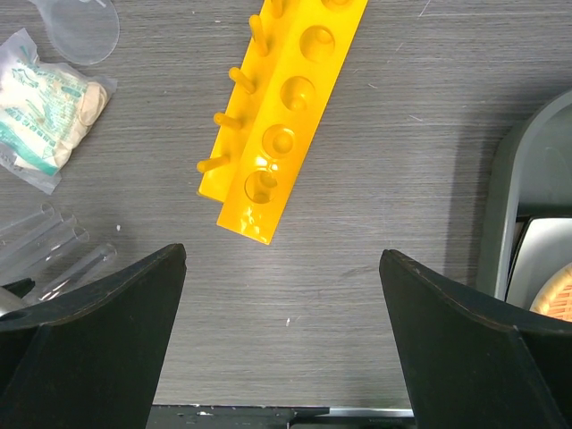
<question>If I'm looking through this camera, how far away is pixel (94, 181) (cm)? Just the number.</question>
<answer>32.2</answer>
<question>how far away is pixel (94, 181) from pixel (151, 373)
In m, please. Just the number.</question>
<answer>0.261</answer>
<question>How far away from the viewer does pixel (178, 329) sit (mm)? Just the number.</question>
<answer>348</answer>
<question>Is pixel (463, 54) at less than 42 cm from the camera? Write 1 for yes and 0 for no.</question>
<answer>1</answer>
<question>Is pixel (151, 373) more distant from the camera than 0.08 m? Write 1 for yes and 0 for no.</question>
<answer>1</answer>
